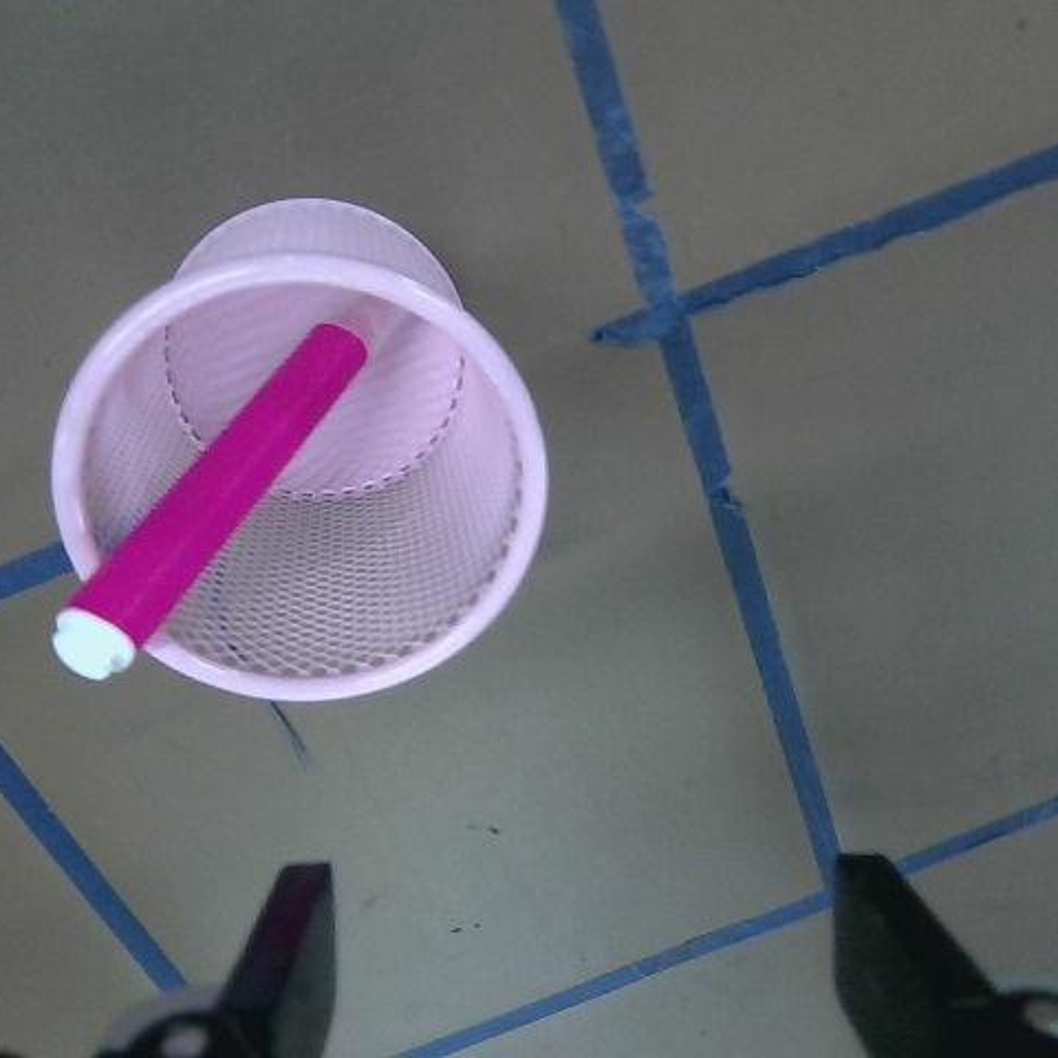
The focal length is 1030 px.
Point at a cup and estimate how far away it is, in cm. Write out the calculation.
Pixel: (512, 474)
Endpoints: (151, 296), (460, 646)
Size in the image = sqrt((460 - 151)^2 + (646 - 296)^2) = 467 px
Physical size ≈ 8.9 cm
Distance = focal length * physical size / size in the image = 1030 * 8.9 / 467 = 19.6 cm
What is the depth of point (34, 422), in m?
0.27
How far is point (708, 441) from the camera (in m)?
0.31
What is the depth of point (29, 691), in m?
0.31
